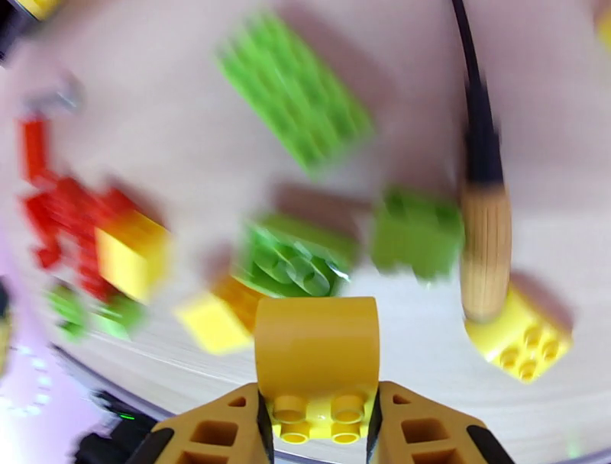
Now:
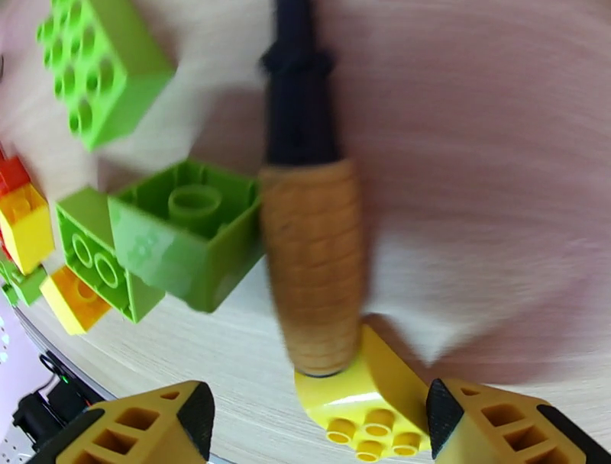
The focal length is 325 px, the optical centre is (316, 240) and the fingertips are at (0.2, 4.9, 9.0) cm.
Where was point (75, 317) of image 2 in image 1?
[241, 328]
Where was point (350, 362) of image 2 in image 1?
[503, 309]
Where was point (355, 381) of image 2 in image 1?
[512, 315]
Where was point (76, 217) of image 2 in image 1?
[285, 234]
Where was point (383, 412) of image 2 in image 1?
[532, 331]
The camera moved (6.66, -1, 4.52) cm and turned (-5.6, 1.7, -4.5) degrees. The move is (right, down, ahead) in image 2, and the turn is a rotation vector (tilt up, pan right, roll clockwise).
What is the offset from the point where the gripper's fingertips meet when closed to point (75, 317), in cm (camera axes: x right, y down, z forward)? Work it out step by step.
Match in image 1: (241, 328)
Lens distortion: too large to triangulate
Depth by eye ≈ 11.0 cm
Right of the camera ≈ -11.0 cm
Down from the camera ≈ 3.5 cm
From the fingertips = (right, down, depth) − fingertips = (-11.0, 3.5, 11.0) − (0.2, 4.9, 9.0) = (-11.2, -1.4, 2.0) cm
Would closing now pinch that exact spot? no
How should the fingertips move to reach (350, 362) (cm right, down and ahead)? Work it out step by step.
Match in image 1: (503, 309)
Lens distortion: too large to triangulate
Depth by eye ≈ 8.1 cm
Right of the camera ≈ 0.9 cm
Down from the camera ≈ 3.2 cm
From the fingertips = (right, down, depth) − fingertips = (0.9, 3.2, 8.1) − (0.2, 4.9, 9.0) = (0.7, -1.7, -0.9) cm
Would closing now pinch that exact spot? no
